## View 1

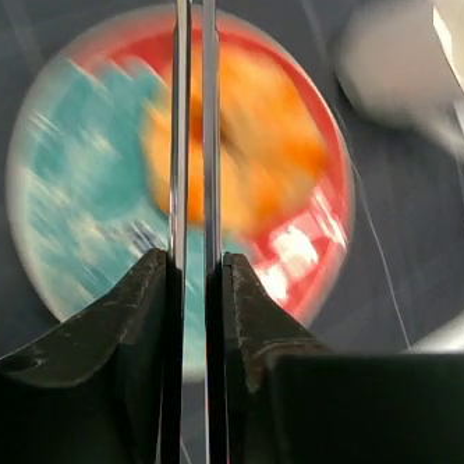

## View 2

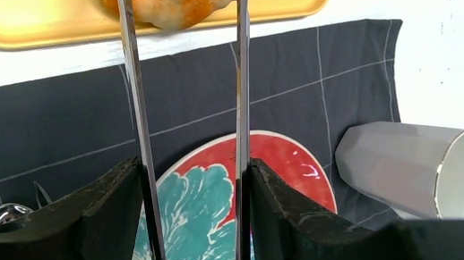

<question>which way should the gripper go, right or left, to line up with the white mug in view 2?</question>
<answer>right</answer>
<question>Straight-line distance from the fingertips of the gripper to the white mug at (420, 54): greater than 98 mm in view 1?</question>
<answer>yep</answer>
